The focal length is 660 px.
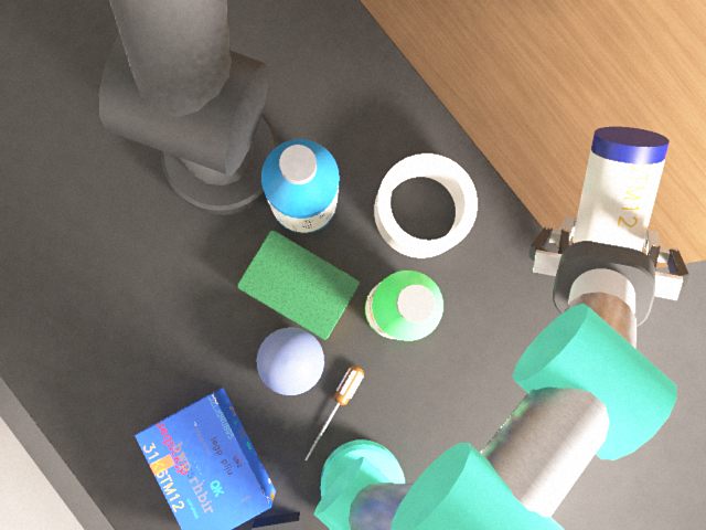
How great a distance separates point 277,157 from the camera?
0.57 m

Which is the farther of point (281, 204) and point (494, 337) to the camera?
point (494, 337)

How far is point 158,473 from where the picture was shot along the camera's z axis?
0.61 m

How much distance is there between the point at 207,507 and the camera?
0.61m

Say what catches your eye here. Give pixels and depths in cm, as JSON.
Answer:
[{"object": "bottle", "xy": [620, 186], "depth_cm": 55.3}, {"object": "sponge", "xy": [298, 284], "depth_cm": 66.1}]

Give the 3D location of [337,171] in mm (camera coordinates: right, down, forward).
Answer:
(-14, -83, 583)

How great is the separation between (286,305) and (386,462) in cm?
18.3

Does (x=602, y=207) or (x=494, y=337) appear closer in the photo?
(x=602, y=207)

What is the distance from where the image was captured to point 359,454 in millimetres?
645

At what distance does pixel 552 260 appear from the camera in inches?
20.85

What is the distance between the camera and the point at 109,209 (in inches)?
27.21

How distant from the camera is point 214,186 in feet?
2.17

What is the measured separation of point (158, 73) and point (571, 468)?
0.35 meters

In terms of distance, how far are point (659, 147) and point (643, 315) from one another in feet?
0.48

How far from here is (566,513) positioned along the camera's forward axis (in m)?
1.35

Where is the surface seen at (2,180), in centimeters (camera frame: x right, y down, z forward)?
(-36.8, -8.9, 68.9)

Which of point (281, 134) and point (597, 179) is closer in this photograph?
point (597, 179)

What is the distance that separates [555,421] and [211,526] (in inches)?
14.88
